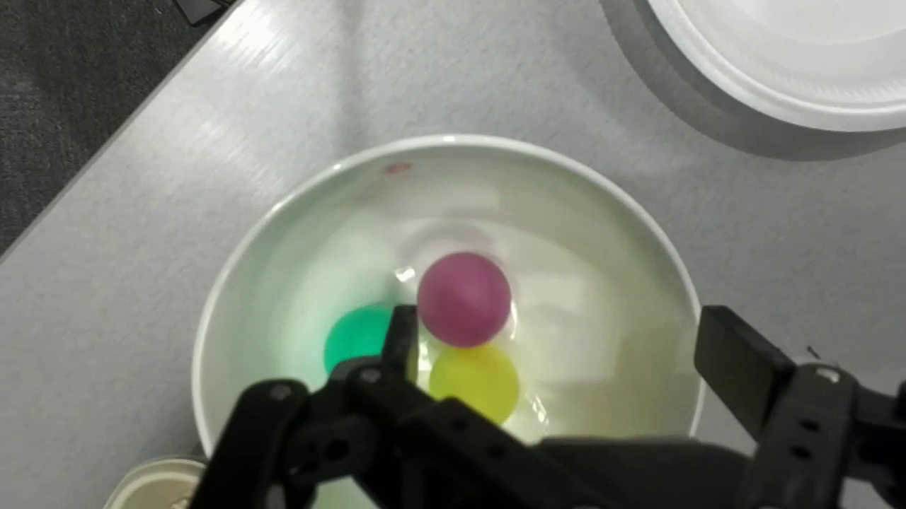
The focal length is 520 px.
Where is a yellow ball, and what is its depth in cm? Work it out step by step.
Location: (473, 372)
Opposite edges: (436, 360), (517, 393)
Size in the image = √((517 − 436)² + (393 − 360)²) = 87 px
Actual size ≈ 3.7 cm
Distance = focal length × actual size ÷ size in the image = 520 × 3.7 ÷ 87 = 22.1 cm
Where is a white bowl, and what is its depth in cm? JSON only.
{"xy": [432, 196], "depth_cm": 19.9}
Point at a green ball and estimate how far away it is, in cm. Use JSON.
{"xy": [357, 334], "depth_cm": 21.3}
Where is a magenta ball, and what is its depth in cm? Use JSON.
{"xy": [463, 287], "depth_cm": 19.8}
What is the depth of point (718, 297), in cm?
25.5
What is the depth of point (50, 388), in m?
0.25
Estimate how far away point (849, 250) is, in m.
0.25
